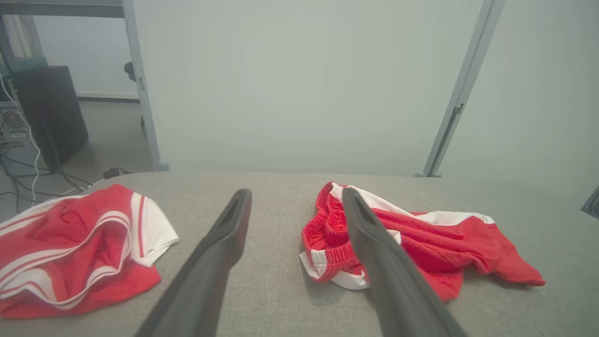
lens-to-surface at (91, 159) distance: 1.318m
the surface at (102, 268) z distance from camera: 0.223m
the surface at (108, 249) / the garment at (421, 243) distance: 0.355m
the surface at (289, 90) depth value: 0.708m
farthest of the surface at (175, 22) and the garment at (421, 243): the surface at (175, 22)
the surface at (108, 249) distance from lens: 0.244m
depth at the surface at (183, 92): 0.683m
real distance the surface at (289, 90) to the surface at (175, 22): 0.353m
